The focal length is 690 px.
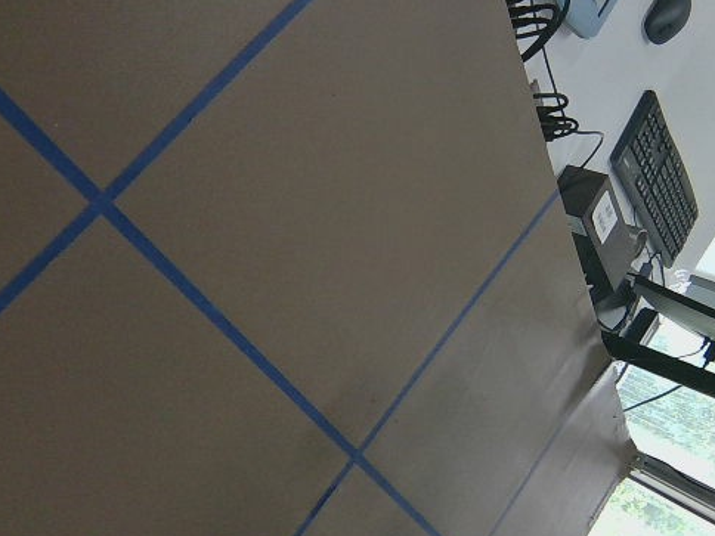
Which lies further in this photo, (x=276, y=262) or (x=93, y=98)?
(x=276, y=262)

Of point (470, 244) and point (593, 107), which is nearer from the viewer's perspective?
point (470, 244)

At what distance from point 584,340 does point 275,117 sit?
2.221 ft

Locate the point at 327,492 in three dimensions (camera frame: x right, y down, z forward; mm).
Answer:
(-31, 229, 700)

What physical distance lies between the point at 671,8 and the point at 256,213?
836 mm

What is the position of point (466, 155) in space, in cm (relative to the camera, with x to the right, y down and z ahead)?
(10.8, -11.2, 67.8)

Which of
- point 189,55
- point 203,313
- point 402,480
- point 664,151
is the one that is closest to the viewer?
point 189,55

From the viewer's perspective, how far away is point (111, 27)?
1.353 feet

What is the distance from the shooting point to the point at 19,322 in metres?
0.43

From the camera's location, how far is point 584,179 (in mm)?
1000

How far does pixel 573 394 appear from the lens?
3.447ft

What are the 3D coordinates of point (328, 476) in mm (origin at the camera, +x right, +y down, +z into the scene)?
(-29, 211, 694)

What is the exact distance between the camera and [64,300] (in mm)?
447

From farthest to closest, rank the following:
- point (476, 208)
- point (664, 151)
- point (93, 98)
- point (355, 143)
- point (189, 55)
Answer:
point (664, 151) → point (476, 208) → point (355, 143) → point (189, 55) → point (93, 98)

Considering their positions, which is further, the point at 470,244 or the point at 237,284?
the point at 470,244

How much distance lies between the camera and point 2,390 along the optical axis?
1.437 ft

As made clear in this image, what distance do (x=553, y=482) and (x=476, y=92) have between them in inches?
28.16

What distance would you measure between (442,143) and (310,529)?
41.0 centimetres

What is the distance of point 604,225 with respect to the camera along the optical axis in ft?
3.35

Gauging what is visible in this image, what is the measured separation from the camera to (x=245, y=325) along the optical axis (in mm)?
556

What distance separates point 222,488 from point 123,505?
0.299 feet

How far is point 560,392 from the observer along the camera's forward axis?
1.01 m

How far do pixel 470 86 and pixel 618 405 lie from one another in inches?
30.69
